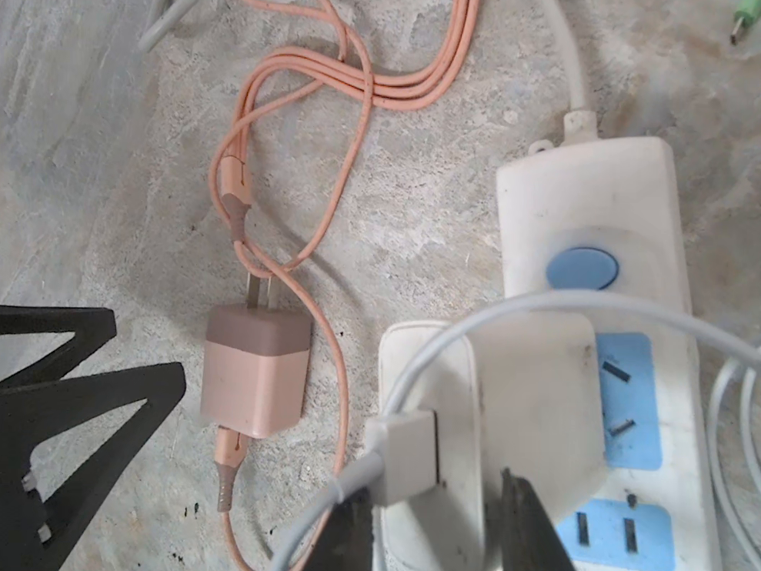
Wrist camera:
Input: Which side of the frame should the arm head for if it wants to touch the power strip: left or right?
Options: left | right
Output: right
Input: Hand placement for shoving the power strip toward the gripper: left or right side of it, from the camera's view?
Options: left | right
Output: right
